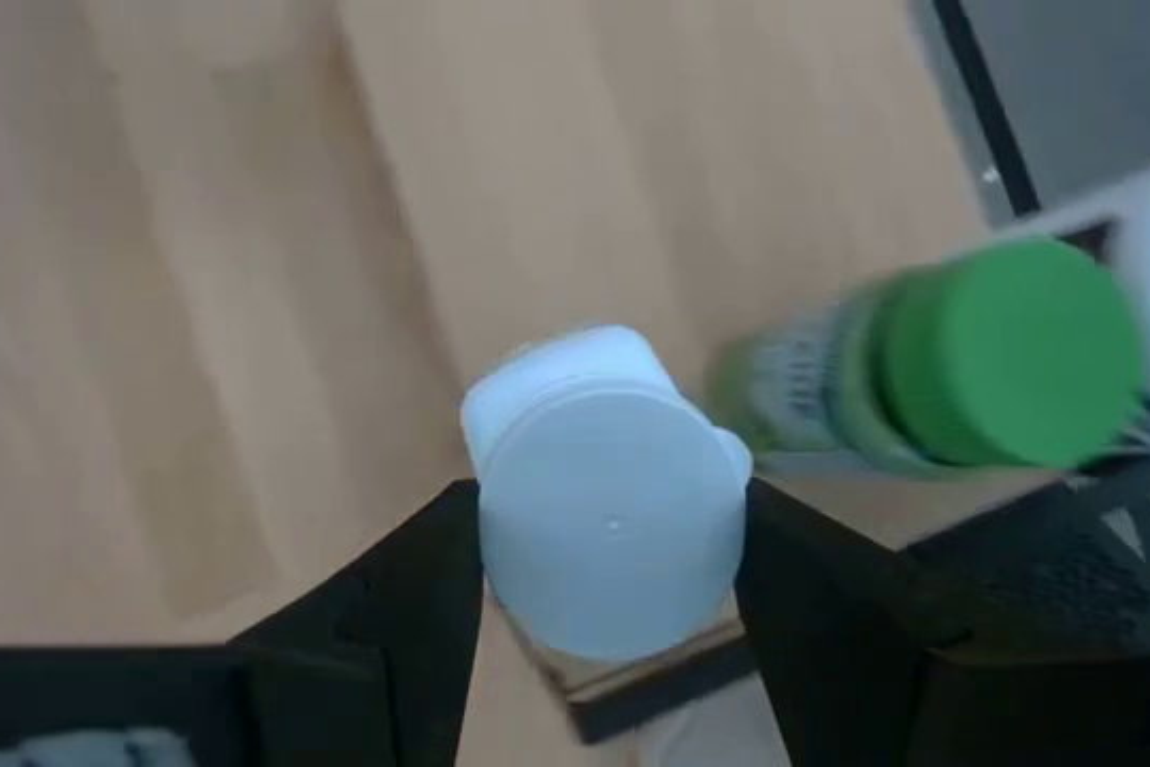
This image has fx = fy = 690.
the green bottle at (965, 371) grip opening: 4.5 centimeters
the green bottle at (965, 371) length: 10.1 centimeters
